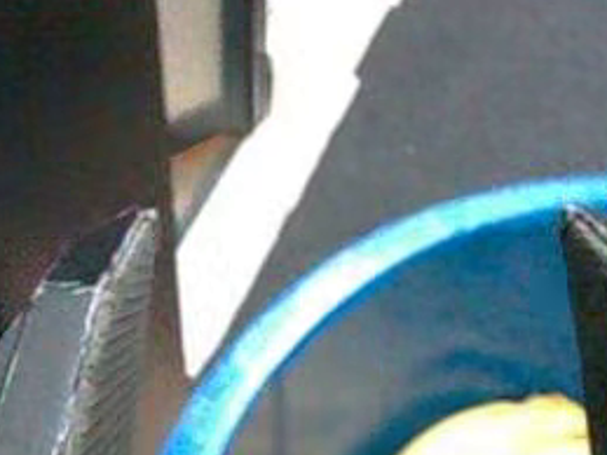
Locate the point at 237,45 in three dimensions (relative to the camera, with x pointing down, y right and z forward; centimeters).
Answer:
(-20.9, -7.7, 108.7)

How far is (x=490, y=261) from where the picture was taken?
0.930 ft

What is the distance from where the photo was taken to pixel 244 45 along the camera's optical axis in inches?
42.95

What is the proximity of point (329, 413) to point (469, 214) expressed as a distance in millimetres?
69

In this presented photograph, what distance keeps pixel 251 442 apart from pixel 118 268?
16.1 cm

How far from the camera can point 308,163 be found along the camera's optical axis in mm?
1125

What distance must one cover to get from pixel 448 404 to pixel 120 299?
240 millimetres

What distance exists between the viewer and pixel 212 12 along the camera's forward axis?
1045 mm

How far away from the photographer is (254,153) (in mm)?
1133

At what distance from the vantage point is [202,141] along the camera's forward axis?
114.0 cm

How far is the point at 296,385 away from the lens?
259mm

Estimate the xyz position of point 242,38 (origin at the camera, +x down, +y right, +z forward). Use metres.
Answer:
(-0.217, -0.072, 1.083)

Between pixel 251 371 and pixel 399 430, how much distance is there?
0.10 metres

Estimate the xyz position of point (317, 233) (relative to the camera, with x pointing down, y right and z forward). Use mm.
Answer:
(6, 13, 1036)

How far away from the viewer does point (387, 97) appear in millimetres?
1232

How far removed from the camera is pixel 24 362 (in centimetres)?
8.2
